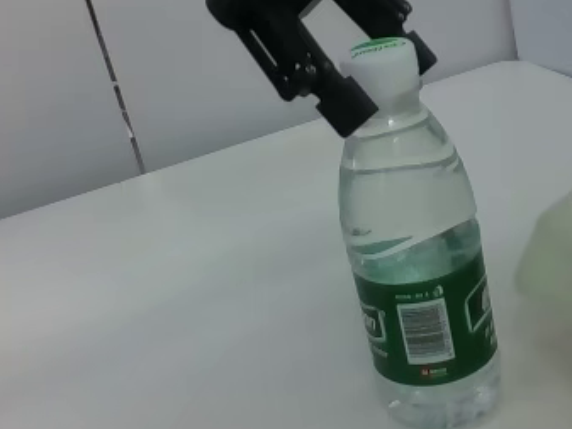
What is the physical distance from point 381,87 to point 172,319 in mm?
272

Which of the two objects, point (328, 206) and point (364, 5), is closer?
point (364, 5)

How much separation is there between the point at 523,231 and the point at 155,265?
25.1 cm

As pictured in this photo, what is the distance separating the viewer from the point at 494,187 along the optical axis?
701mm

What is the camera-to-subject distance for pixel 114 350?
61.5cm

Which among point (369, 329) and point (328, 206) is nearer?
point (369, 329)

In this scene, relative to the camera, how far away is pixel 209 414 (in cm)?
53.1

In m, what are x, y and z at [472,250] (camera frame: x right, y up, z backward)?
(0.081, -0.016, -0.443)

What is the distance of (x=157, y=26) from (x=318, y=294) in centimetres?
35.1

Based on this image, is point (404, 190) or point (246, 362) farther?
point (246, 362)

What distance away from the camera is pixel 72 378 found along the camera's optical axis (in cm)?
59.7

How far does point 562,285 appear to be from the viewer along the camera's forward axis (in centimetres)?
49.0

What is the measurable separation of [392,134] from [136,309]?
28.6cm

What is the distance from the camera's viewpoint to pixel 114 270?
71.8cm

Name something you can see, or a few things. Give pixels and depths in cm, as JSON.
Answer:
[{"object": "bottle", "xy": [421, 287], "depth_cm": 43.7}]

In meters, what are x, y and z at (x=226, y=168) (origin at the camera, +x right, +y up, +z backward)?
(-0.049, 0.038, -0.850)

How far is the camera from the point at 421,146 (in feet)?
1.40

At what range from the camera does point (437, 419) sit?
467mm
